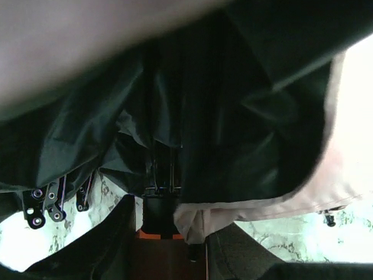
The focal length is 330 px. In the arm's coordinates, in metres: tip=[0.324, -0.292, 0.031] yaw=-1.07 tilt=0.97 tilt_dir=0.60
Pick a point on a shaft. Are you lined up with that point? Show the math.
Shaft: pixel (162, 165)
Where the gripper would land if it went straight down: (177, 201)
Gap right in the picture ≈ 0.004 m
Gap up in the picture ≈ 0.014 m
Picture right, in the arm's axes = (cos(yaw), sin(yaw)) = (cos(-1.07), sin(-1.07)) = (0.480, -0.877)
Picture up, in the arm's axes = (-sin(yaw), cos(yaw)) = (0.877, 0.480)
Move = gap right * picture right + gap up * picture up = 0.004 * (0.480, -0.877) + 0.014 * (0.877, 0.480) = (0.014, 0.003) m
Goal = tip + move = (0.324, -0.292) + (0.014, 0.003) = (0.338, -0.289) m
Length of the move = sqrt(0.014^2 + 0.003^2) = 0.014 m
Lined up (within 0.02 m)? 0.014 < 0.02, so yes
